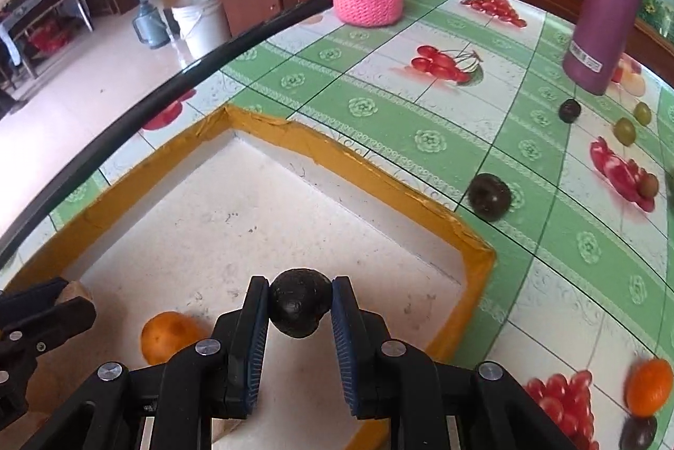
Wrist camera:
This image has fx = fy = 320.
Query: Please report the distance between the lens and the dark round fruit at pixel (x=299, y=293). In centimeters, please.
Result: Roughly 11.2 centimeters.
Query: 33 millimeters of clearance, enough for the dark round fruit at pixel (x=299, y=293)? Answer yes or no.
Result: Yes.
